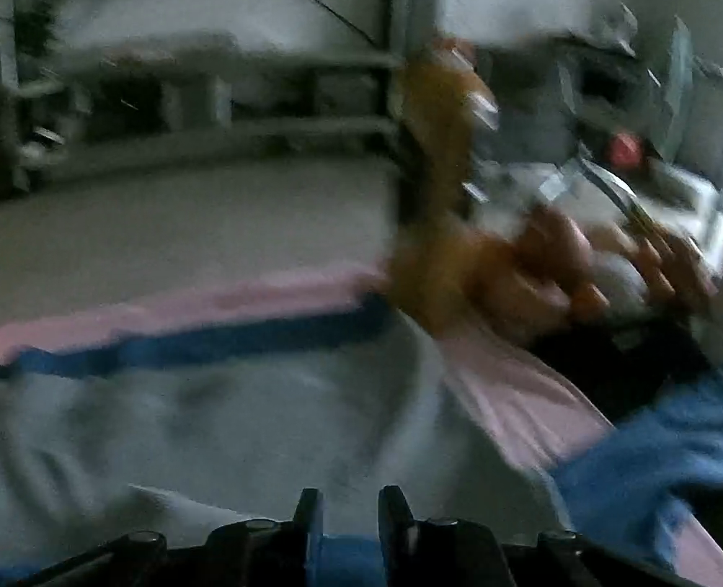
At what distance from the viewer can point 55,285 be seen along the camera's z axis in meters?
1.355

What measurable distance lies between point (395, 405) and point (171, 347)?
0.715ft

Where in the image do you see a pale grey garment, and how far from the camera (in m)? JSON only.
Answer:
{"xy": [179, 435], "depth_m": 0.383}

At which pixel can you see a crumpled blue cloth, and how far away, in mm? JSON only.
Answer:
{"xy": [662, 471], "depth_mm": 367}

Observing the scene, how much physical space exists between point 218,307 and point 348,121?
1832 mm

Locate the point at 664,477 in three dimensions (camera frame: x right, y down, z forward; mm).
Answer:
(241, 137, 358)

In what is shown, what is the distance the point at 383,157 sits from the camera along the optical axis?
7.771ft

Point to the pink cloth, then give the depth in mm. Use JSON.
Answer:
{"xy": [504, 384], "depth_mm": 470}

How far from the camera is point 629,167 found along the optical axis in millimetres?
2590

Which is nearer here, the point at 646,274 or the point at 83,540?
the point at 83,540

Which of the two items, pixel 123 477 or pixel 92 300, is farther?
pixel 92 300

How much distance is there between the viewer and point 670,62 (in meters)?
1.537

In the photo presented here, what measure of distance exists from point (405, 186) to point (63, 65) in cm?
202.6

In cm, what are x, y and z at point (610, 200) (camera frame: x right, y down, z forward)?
(98.2, -39.7, 196.4)

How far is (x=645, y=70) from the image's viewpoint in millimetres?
1578

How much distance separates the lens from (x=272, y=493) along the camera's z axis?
34.8 cm

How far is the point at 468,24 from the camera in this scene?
7.687ft

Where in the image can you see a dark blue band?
[208, 348]

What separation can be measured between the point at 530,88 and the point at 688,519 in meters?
2.206

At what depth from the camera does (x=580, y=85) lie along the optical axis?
7.239 ft

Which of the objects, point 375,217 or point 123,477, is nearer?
point 123,477
